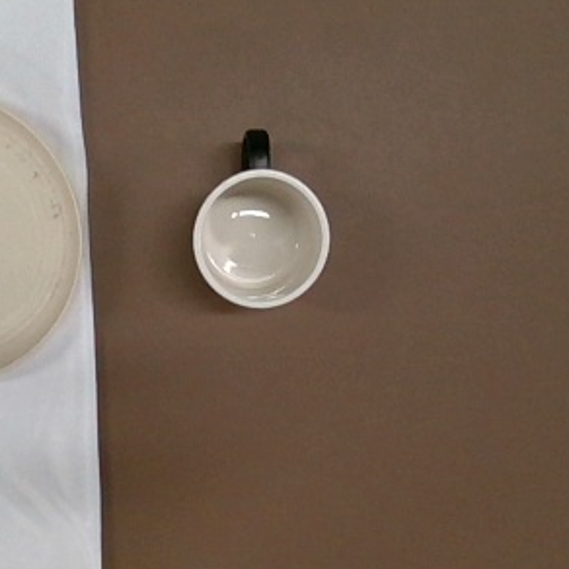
distance between the dark handle near (256, 149) and the cup near (260, 232) = 68 millimetres.
the cup_width = 101 millimetres.
the dark handle depth (from camera) = 567 millimetres.
